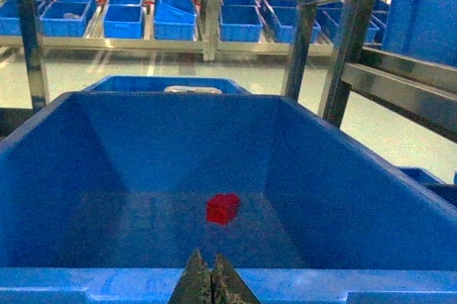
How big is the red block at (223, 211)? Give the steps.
Actual size ≈ 4.6 cm
Edge pixels: (223, 194), (223, 225)
Size in the image = 225 - 194 = 31 px
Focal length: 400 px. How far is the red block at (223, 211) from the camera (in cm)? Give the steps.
Distance = focal length · actual size / size in the image = 400 · 4.6 / 31 = 59.4 cm
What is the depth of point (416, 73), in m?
0.73
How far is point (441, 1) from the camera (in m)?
0.83
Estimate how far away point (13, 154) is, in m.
0.36
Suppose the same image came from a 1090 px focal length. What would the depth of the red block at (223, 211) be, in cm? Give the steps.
Distance = focal length · actual size / size in the image = 1090 · 4.6 / 31 = 161.7 cm
